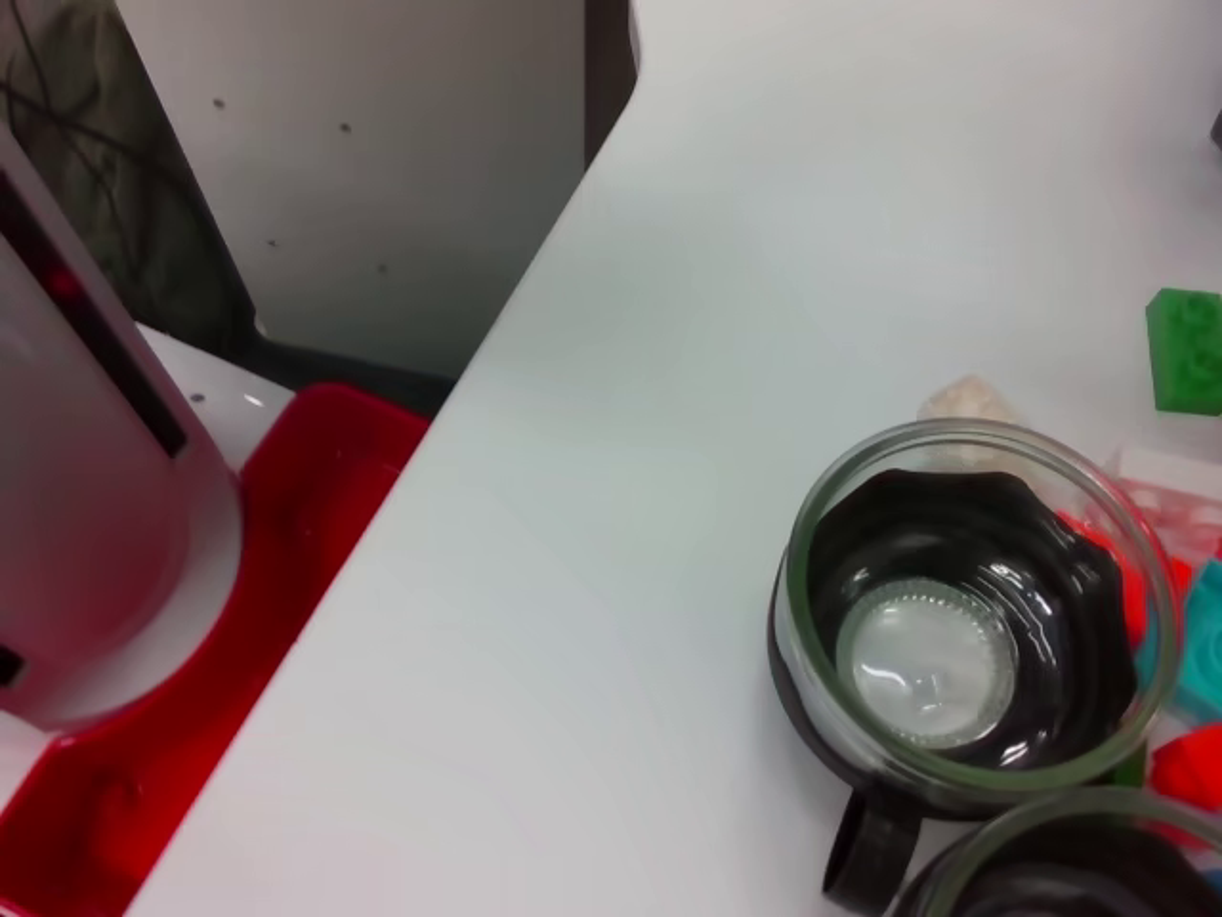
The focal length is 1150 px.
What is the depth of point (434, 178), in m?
0.848
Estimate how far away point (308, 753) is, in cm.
25.4
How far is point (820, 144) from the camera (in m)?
0.333
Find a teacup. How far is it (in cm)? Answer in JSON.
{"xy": [970, 631], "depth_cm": 25.9}
